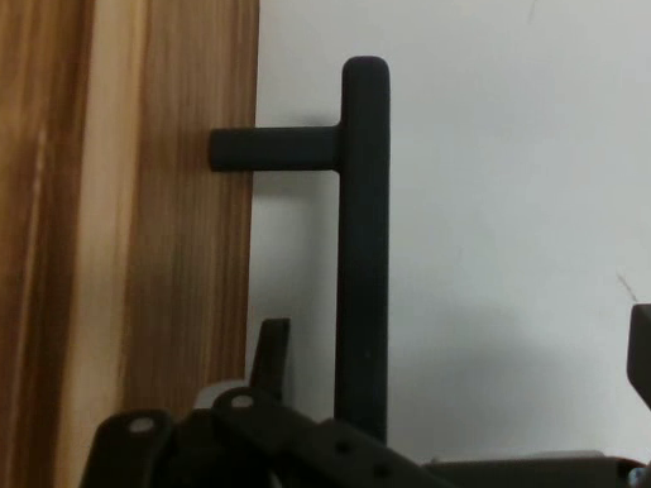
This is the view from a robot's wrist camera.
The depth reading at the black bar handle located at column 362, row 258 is 0.219 m.
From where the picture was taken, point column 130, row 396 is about 0.174 m away.
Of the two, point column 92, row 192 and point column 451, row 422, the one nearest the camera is point column 92, row 192.
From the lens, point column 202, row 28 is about 0.233 m away.
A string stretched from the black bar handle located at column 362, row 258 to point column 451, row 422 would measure 0.083 m.
